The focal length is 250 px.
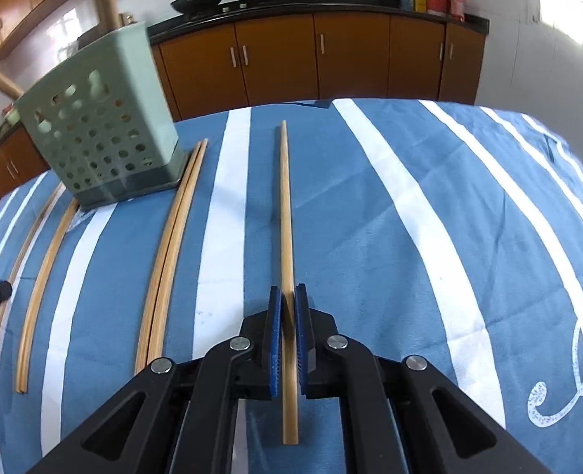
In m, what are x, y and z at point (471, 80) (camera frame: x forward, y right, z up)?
(1.114, 1.189, 1.008)

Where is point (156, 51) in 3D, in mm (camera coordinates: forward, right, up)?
(846, -644, 877)

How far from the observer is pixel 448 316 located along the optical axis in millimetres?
111

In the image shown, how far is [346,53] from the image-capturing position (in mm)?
1018

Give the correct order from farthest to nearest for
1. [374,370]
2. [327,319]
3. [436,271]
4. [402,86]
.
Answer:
1. [402,86]
2. [436,271]
3. [327,319]
4. [374,370]

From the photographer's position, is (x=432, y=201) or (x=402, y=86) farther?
(x=402, y=86)

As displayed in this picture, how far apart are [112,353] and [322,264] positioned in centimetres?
13.7

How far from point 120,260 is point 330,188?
0.163 meters

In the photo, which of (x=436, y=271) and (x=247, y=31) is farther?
(x=247, y=31)

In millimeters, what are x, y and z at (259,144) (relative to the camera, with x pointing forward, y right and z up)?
(228, -30, 87)

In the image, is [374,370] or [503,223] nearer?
[374,370]

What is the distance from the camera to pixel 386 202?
0.549ft

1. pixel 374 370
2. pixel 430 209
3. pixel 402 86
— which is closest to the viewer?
pixel 374 370

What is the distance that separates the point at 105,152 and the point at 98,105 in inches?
1.74

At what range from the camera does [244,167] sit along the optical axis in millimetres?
206

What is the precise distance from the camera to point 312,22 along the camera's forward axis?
87.9 cm

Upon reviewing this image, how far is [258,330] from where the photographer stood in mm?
91

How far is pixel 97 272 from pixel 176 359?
0.324 feet

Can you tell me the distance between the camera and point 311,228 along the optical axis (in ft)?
0.519

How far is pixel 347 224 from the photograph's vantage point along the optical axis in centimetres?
15.8

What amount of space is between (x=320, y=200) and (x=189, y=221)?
9.4cm

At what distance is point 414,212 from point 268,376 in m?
0.140

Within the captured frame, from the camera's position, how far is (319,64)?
41.63 inches
